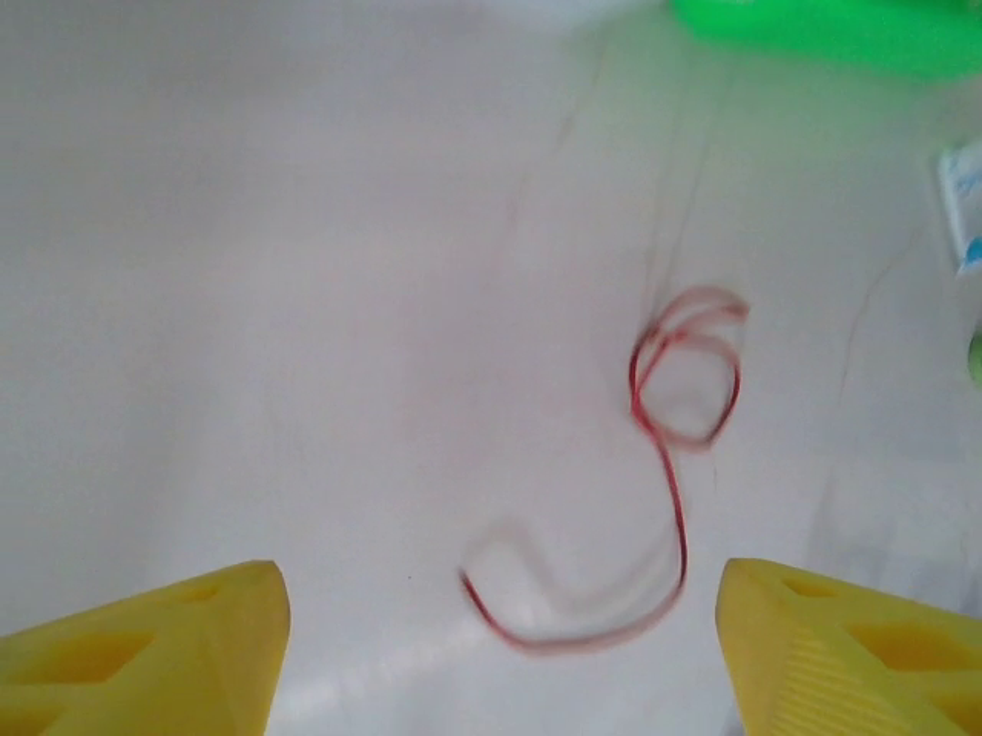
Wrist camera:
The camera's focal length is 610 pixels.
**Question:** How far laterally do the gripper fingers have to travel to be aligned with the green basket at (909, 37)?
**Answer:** 9.9 in right

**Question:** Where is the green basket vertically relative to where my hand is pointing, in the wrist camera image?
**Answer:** 3.8 in up

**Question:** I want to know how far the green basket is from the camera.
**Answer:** 14.4 in

